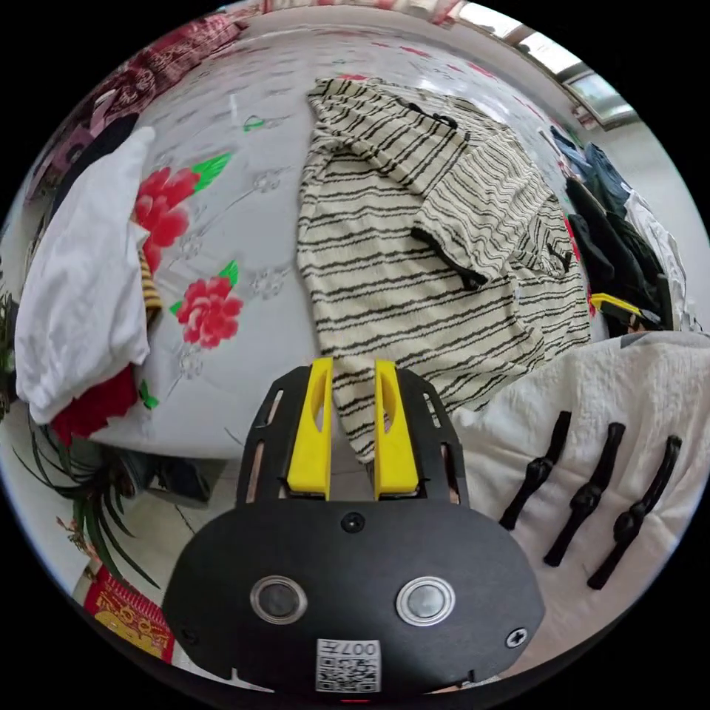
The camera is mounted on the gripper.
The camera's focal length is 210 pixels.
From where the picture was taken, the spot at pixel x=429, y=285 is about 0.231 metres away.
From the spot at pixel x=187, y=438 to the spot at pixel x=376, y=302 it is 0.283 metres.
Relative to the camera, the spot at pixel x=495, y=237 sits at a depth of 0.230 metres.
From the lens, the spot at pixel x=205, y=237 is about 0.182 metres away.
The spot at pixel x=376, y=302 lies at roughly 0.222 metres from the camera.
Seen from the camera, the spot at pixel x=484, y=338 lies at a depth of 0.244 metres.
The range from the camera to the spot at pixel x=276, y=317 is 0.206 metres.
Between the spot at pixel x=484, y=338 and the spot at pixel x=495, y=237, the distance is 0.155 metres.
